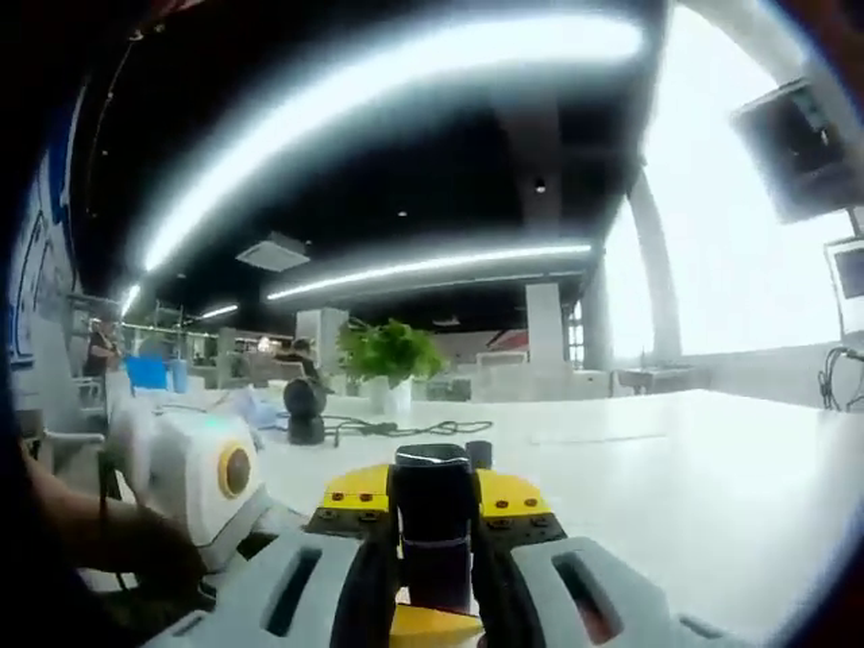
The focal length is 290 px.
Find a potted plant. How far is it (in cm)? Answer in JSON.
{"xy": [392, 354], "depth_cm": 87.7}
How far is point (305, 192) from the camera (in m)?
2.46
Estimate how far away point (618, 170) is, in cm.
222.2
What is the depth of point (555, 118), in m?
1.67
